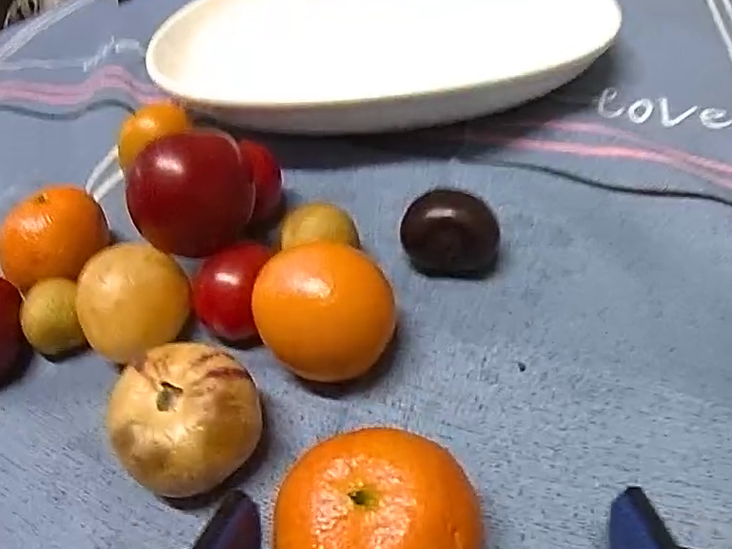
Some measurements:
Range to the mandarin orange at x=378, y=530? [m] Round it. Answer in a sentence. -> The z-distance from the camera to the mandarin orange at x=378, y=530 is 0.10 metres.
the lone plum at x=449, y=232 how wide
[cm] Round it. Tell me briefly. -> The width of the lone plum at x=449, y=232 is 3 centimetres.
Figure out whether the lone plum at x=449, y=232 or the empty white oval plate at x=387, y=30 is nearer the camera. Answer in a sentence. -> In the depth comparison of the empty white oval plate at x=387, y=30 and the lone plum at x=449, y=232, the closer one is the lone plum.
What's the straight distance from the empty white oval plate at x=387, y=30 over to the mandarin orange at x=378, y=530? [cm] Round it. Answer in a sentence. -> A straight line from the empty white oval plate at x=387, y=30 to the mandarin orange at x=378, y=530 would be 30 centimetres long.
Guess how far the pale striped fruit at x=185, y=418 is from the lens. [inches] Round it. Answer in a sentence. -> The pale striped fruit at x=185, y=418 has a depth from the camera of 5 inches.
